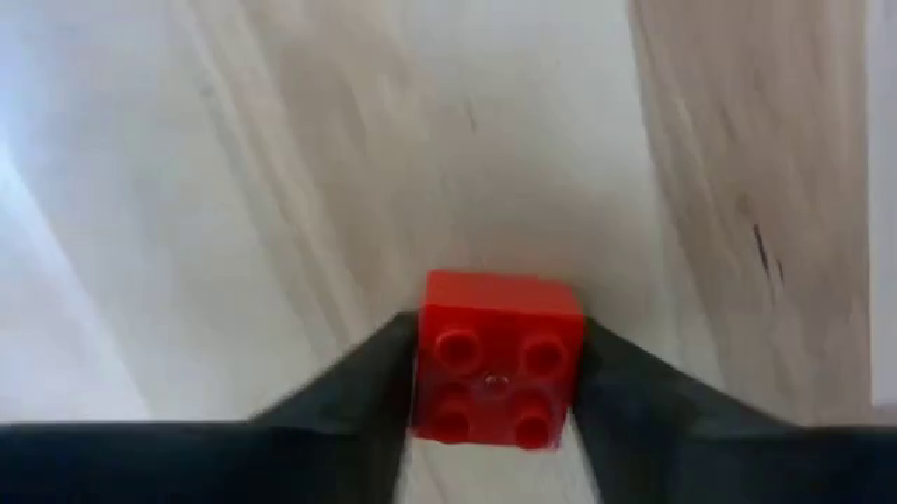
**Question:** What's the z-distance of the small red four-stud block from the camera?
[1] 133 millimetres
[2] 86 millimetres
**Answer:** 2

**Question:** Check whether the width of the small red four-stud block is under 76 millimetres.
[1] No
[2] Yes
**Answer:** 2

